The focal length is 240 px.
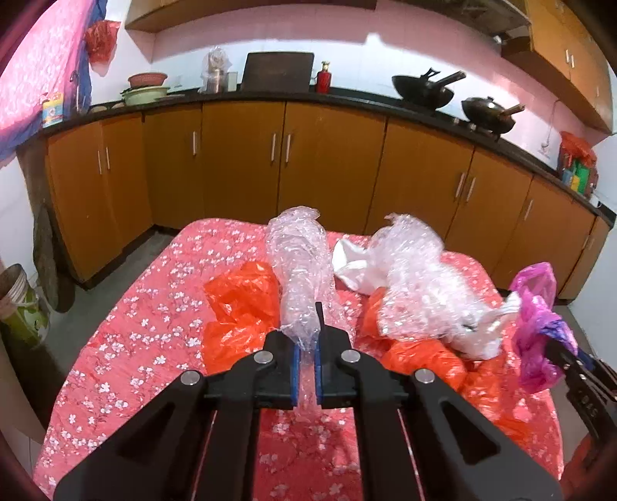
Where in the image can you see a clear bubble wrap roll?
(299, 266)

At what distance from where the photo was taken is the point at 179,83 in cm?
121.3

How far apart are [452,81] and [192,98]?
1052 millimetres

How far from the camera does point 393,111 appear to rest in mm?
706

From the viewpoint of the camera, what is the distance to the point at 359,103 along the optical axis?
71.7 cm

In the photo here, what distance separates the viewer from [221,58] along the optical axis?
0.937 metres

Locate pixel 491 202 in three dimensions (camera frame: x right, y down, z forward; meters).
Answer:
(0.801, -0.212, 0.796)

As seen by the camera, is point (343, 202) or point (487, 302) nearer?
point (487, 302)

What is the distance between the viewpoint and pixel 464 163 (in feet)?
2.459

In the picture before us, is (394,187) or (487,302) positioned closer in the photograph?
(487,302)

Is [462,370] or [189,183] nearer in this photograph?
[462,370]

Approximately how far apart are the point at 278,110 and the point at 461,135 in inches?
27.87

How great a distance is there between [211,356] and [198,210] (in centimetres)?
107.8

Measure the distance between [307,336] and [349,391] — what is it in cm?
3.3

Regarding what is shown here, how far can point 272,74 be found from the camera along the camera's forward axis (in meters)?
1.100

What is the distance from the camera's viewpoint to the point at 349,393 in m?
0.064

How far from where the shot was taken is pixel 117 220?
88.3cm

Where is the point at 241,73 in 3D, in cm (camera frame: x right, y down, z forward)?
(-41.3, -110.4, 113.2)
